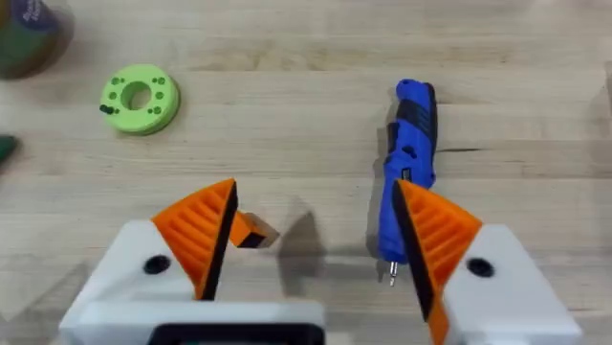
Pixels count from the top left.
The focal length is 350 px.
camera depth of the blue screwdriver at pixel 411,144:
14.6 inches
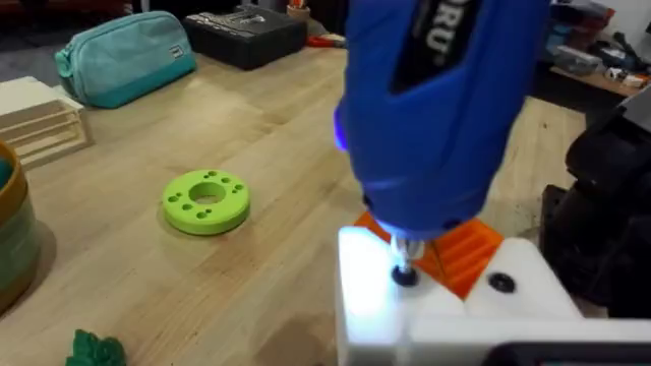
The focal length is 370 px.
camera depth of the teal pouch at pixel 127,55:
21.2 inches
